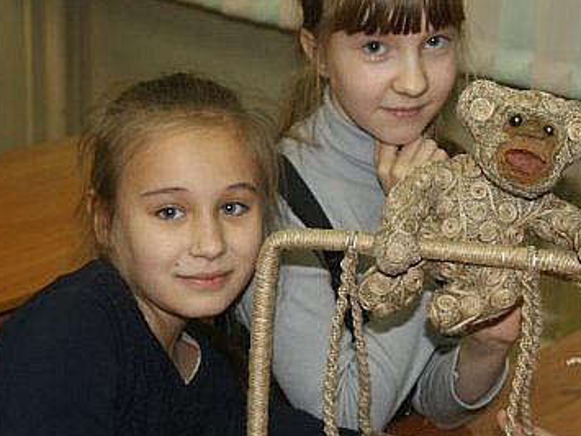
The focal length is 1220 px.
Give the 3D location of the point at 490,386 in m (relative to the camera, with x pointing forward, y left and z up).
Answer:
(1.21, -0.20, -0.17)

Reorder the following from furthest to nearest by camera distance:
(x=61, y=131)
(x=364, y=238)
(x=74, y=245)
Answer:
(x=61, y=131) → (x=74, y=245) → (x=364, y=238)

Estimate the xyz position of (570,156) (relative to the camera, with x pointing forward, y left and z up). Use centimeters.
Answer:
(92, -21, 5)

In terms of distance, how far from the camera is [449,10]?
1200 millimetres

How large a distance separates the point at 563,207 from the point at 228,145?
0.99 feet

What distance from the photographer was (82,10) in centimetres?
298

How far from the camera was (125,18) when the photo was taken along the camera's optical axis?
286 centimetres

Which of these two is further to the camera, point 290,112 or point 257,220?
point 290,112

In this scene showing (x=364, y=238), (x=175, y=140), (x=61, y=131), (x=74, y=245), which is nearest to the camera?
(x=364, y=238)

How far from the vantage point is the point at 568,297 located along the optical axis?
2076 mm

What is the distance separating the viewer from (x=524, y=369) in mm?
912

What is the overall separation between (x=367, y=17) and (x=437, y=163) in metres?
0.25

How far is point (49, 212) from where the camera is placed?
186cm

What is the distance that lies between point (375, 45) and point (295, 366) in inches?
12.9

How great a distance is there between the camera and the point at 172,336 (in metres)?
1.18

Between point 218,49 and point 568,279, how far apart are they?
180 centimetres

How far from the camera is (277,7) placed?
2356 millimetres

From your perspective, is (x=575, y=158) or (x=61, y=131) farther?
(x=61, y=131)

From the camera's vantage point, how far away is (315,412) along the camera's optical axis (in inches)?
47.7

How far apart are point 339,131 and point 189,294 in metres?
0.30

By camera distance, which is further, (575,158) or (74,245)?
(74,245)

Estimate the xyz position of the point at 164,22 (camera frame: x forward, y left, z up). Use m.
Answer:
(2.75, 0.28, 0.44)

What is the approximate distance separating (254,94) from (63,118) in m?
1.86
